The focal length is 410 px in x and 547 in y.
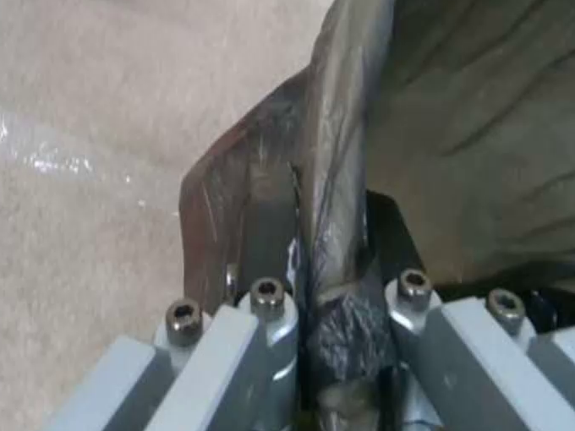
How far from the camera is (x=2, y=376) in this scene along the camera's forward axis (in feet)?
1.25

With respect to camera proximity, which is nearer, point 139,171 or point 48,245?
point 48,245

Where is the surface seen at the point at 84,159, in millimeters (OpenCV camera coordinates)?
(-245, -51, 486)

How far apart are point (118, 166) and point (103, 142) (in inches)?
1.24

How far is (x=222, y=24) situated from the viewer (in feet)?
2.10

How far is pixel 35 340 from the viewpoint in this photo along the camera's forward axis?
404 mm

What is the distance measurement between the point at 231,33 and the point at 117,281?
1.126 feet

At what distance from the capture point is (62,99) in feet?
1.64

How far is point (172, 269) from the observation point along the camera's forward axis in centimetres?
48.6

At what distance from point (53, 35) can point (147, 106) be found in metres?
0.14

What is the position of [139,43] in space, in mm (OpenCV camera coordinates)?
(-210, -183, 569)

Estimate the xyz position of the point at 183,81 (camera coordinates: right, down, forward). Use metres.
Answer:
(-0.149, -0.143, 0.579)

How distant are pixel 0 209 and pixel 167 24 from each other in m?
0.30

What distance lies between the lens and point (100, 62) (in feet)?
1.76

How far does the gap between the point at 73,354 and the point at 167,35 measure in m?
0.35

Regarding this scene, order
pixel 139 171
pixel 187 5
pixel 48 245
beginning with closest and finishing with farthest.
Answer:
pixel 48 245, pixel 139 171, pixel 187 5

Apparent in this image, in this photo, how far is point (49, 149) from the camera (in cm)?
47.3

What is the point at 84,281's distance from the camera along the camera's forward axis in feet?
1.45

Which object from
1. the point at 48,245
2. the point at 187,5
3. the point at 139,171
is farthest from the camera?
the point at 187,5

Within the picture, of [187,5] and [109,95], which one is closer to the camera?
[109,95]

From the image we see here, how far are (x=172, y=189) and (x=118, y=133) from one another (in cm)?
8.9

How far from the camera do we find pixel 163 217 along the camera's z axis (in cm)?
50.3
